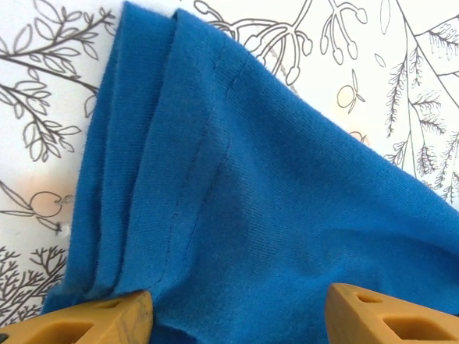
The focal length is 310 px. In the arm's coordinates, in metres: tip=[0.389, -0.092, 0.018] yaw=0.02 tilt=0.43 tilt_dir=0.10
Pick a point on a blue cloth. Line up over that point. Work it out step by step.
Blue cloth: at (227, 201)
Spot straight below the gripper: (236, 300)
Offset right in the image ≈ 0.000 m
Offset up in the image ≈ 0.032 m
Image right, in the arm's axes = (cos(yaw), sin(yaw)) = (cos(0.02), sin(0.02)) = (1.000, 0.020)
Image up, in the arm's axes = (-sin(yaw), cos(yaw)) = (-0.020, 1.000)
Move = offset right · image right + offset up · image up = 0.000 · (1.000, 0.020) + 0.032 · (-0.020, 1.000) = (-0.001, 0.032) m
Goal = tip + move = (0.389, -0.092) + (-0.001, 0.032) = (0.388, -0.060) m
Length of the move = √((-0.001)² + 0.032²) = 0.032 m
Lined up before the move (within 0.02 m)? 0.032 ≥ 0.02, so no
